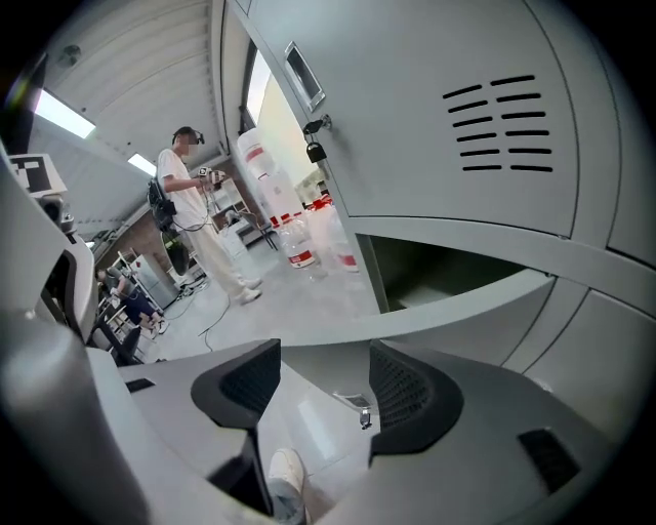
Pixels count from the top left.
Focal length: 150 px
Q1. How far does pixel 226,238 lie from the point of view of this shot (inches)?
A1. about 124.1 inches

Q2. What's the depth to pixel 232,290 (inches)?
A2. about 50.6 inches

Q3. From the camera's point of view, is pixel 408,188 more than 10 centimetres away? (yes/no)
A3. yes

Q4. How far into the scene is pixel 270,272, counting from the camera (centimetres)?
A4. about 170.4 centimetres

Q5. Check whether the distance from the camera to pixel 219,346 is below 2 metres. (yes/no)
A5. yes

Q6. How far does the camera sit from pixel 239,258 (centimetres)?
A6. about 312.7 centimetres

